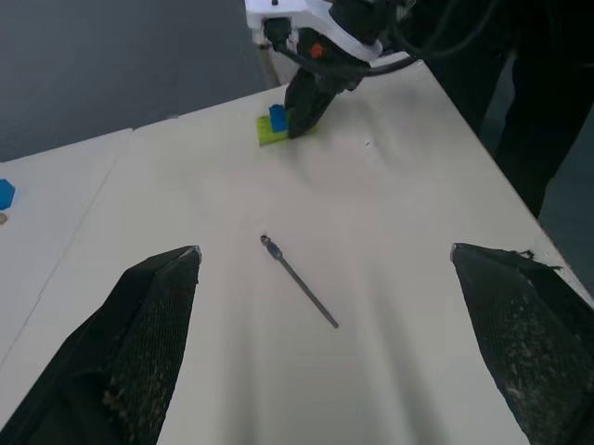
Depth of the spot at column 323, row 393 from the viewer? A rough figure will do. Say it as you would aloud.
Nineteen centimetres.
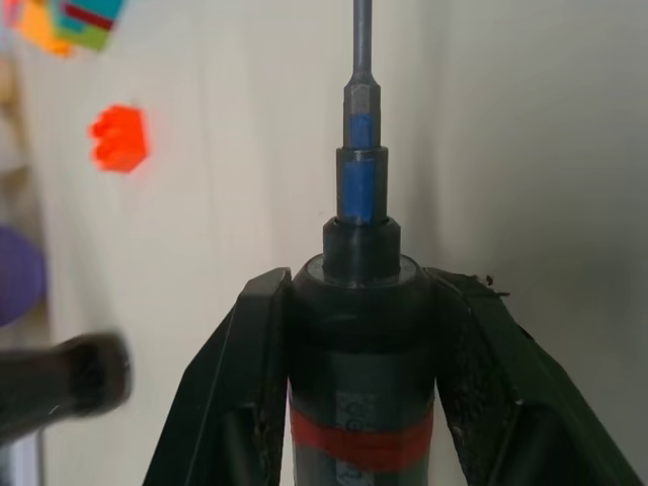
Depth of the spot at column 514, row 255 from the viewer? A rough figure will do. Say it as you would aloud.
Ten centimetres.
